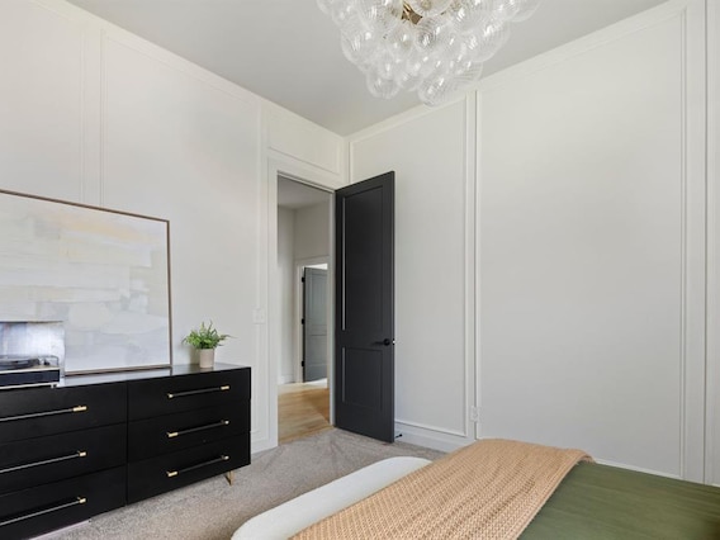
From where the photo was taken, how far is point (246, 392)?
2876 mm

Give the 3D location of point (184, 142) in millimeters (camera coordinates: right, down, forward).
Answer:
(-1306, -948, 3133)

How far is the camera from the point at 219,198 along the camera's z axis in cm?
335

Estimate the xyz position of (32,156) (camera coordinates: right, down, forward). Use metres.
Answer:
(-1.87, -0.65, 2.40)

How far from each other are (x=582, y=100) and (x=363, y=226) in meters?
2.03

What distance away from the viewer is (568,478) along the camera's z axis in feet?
5.07

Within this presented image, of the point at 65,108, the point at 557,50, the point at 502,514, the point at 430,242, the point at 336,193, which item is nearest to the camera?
the point at 502,514

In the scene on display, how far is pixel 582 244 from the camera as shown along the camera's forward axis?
2.85 meters

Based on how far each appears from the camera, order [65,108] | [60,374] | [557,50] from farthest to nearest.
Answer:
[557,50] > [65,108] > [60,374]

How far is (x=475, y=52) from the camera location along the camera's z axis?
1.87 metres

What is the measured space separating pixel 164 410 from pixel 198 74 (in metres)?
2.45

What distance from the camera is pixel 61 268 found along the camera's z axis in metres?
2.46

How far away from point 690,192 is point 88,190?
3.63 m

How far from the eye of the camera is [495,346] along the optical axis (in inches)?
127

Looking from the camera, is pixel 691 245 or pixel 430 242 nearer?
pixel 691 245

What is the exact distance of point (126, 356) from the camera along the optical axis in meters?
2.69

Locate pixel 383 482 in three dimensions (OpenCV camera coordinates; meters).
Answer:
(0.10, 0.86, 1.70)

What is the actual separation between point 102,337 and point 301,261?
463cm

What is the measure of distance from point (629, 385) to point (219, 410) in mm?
2595

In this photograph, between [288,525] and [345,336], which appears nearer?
[288,525]

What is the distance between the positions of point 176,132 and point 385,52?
1.89 m

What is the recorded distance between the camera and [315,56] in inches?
122
